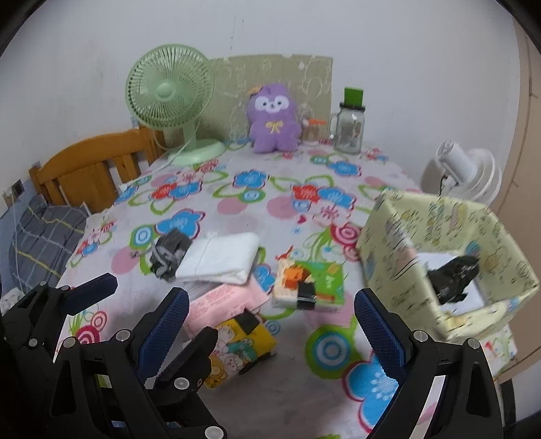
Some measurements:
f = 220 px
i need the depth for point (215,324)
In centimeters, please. approx. 18.8 cm
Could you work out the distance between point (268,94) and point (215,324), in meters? approx. 0.579 m
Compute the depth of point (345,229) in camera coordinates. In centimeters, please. approx. 30.8 cm
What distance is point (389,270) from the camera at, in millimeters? approx. 164 mm
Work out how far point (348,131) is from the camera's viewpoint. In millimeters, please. approx. 519 mm
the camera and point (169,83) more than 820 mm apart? nope
